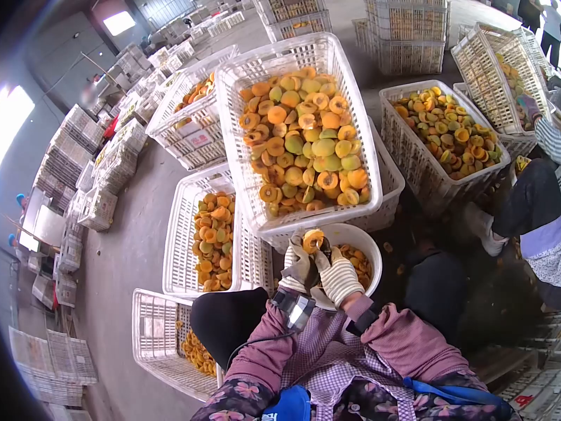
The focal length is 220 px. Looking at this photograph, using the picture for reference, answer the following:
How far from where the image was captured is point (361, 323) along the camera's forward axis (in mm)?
331

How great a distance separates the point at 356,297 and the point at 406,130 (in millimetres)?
604

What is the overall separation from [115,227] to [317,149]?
2.059 meters

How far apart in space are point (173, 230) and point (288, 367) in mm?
683

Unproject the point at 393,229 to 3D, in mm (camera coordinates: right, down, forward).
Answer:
(440, 73, 762)

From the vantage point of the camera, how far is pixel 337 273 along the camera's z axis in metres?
0.386

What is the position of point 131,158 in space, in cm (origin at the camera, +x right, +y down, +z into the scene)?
(-160.7, -54.9, 184.0)

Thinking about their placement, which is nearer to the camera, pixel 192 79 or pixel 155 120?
pixel 155 120

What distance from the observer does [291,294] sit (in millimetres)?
402

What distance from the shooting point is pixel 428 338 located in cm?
24.7

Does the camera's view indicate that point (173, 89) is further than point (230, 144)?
Yes

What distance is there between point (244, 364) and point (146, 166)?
1975mm

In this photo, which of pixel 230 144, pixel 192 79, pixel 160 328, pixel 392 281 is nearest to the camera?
pixel 230 144

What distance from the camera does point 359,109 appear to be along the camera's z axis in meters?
0.464

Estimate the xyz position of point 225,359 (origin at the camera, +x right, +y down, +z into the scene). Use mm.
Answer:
(-141, 345, 406)

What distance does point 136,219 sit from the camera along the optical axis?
146.4cm

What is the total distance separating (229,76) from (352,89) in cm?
38.1

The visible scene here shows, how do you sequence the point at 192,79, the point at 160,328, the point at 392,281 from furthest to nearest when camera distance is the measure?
the point at 192,79, the point at 160,328, the point at 392,281

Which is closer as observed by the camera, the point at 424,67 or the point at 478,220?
the point at 478,220

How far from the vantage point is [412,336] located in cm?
26.2

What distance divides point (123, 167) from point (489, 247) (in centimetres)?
270.2

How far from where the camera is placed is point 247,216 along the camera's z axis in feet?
1.849

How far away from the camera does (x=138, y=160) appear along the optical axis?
6.225 ft
